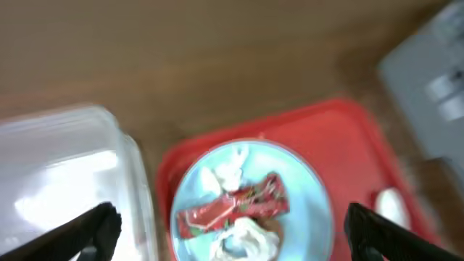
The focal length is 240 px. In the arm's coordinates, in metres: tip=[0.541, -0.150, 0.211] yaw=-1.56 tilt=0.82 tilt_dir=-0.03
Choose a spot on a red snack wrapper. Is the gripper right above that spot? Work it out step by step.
Red snack wrapper: pixel (235, 209)
Going straight down, the gripper lands at: (223, 218)
Gap right in the image ≈ 0.013 m
Gap up in the image ≈ 0.010 m
Image right, in the arm's axes = (cos(yaw), sin(yaw)) = (cos(-1.56), sin(-1.56)) = (0.011, -1.000)
Image up, in the arm's axes = (-sin(yaw), cos(yaw)) = (1.000, 0.011)
Move = gap right · image right + gap up · image up = 0.013 · (0.011, -1.000) + 0.010 · (1.000, 0.011) = (0.010, -0.013) m
New position = tip + move = (0.541, -0.150) + (0.010, -0.013) = (0.551, -0.163) m
Distance to move = √(0.010² + (-0.013)²) = 0.016 m
Lined up (within 0.02 m)? 0.016 < 0.02, so yes
